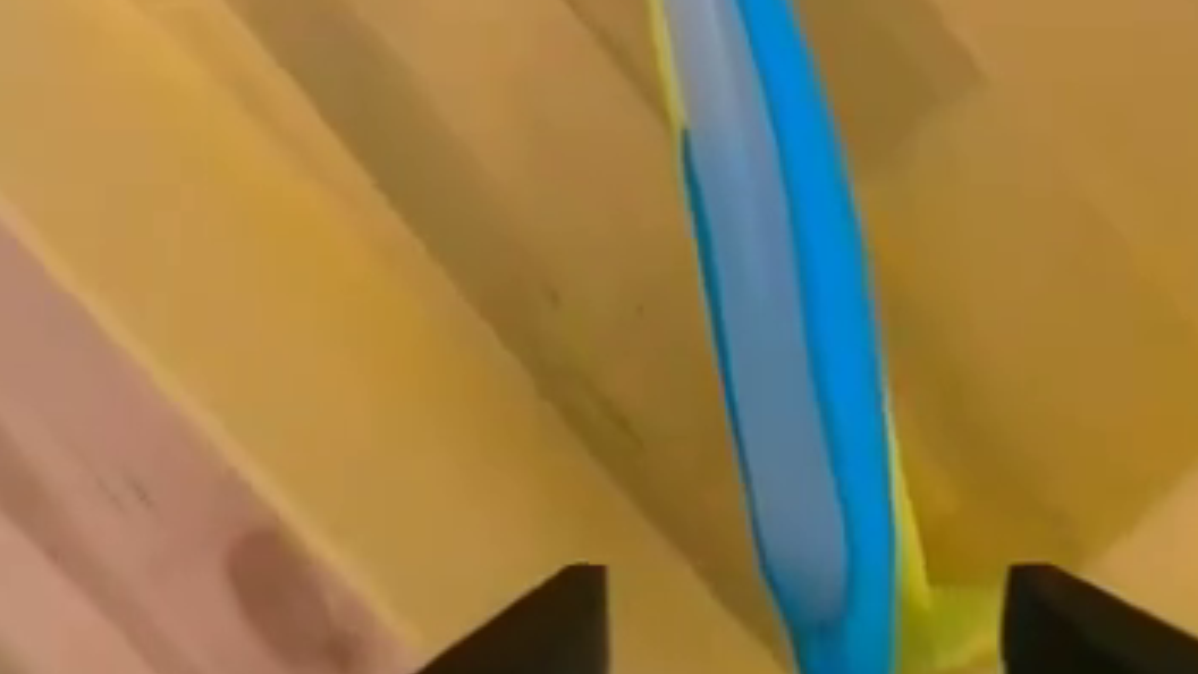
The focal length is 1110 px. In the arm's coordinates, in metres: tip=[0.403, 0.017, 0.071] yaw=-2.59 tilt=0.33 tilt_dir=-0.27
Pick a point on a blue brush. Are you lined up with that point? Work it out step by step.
Blue brush: at (781, 386)
Spot straight below the gripper: (855, 543)
Error right in the image ≈ -0.009 m
Error up in the image ≈ 0.018 m
Image right, in the arm's axes = (cos(yaw), sin(yaw)) = (cos(-2.59), sin(-2.59)) = (-0.852, -0.524)
Image up, in the arm's axes = (-sin(yaw), cos(yaw)) = (0.524, -0.852)
Move = error right × image right + error up × image up = -0.009 × (-0.852, -0.524) + 0.018 × (0.524, -0.852) = (0.017, -0.011) m
New position = tip + move = (0.403, 0.017) + (0.017, -0.011) = (0.420, 0.006) m
Distance to move = √(0.017² + (-0.011)²) = 0.02025 m
Lined up (within 0.02 m)? 0.02025 ≥ 0.02, so no
